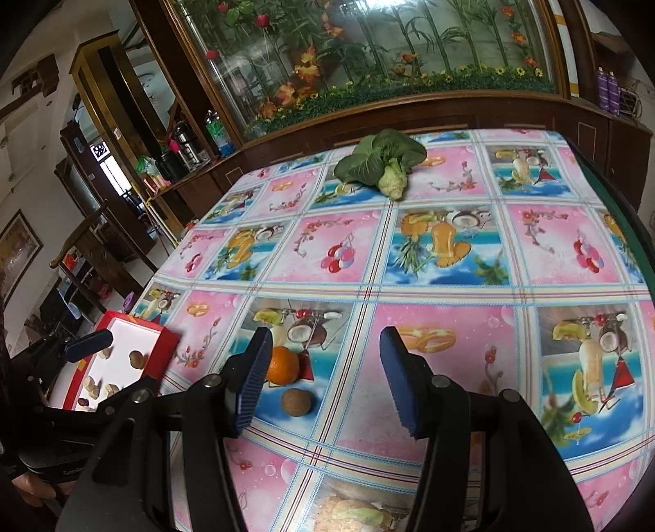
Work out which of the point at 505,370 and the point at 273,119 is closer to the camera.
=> I'd say the point at 505,370.
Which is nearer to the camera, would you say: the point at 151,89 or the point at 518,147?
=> The point at 518,147 is nearer.
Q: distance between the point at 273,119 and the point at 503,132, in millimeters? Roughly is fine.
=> The distance is about 1206mm.
